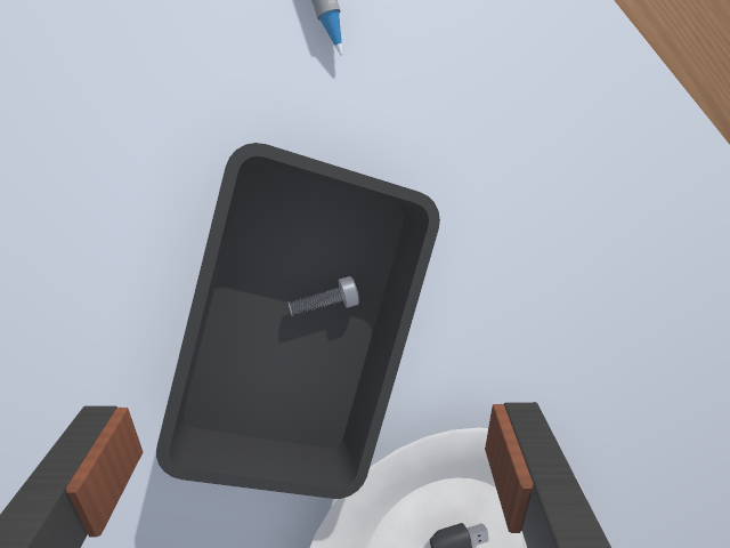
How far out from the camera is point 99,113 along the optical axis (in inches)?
8.26

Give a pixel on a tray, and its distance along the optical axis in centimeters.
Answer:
(308, 364), 24.5 centimeters

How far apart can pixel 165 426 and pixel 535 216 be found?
0.22m

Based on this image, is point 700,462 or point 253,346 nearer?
point 253,346

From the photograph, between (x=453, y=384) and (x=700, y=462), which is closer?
(x=453, y=384)

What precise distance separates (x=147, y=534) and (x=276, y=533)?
0.222 feet

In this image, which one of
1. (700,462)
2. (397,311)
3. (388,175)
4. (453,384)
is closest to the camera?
(397,311)

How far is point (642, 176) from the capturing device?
276mm

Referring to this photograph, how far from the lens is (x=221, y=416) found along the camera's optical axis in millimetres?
239

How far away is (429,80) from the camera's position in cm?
24.0

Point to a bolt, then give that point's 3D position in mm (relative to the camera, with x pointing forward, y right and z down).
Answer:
(329, 297), at (232, -18, 12)

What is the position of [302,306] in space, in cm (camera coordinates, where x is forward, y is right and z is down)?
(22.9, -3.1, 1.6)

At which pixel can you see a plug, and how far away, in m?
[460,537], 0.267 m

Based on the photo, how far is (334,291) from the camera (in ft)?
0.76

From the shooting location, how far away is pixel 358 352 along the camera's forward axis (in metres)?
0.25

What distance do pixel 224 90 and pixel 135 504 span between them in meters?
0.21

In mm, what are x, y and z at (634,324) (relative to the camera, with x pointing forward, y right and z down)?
(290, 171, 32)

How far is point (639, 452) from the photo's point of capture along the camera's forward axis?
1.004 feet

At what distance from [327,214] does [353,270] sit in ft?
0.10

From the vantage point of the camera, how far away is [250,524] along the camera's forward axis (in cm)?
25.5
